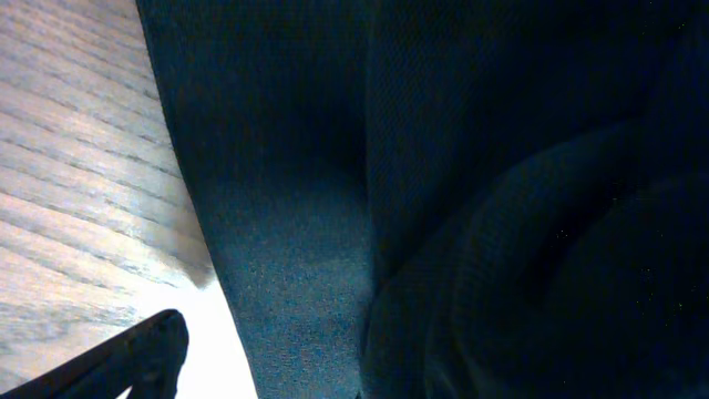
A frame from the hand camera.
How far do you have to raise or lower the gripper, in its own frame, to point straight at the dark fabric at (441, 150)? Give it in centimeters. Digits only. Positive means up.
4.3
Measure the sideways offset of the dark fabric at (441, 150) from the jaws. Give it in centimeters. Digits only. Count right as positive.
2.3
